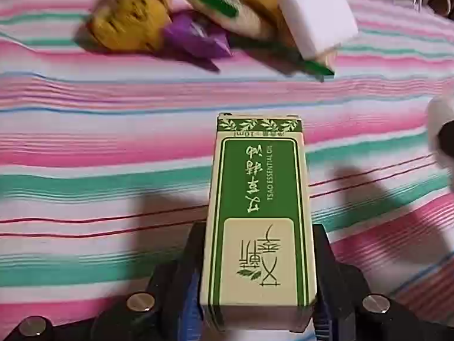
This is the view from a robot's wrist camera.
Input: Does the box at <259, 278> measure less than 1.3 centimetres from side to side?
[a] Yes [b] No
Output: [b] No
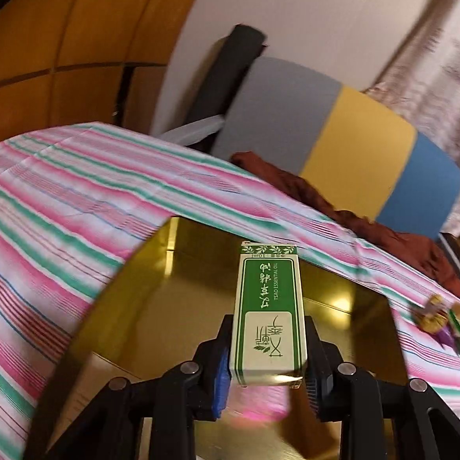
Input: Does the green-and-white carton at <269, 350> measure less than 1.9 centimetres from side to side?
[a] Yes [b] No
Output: [b] No
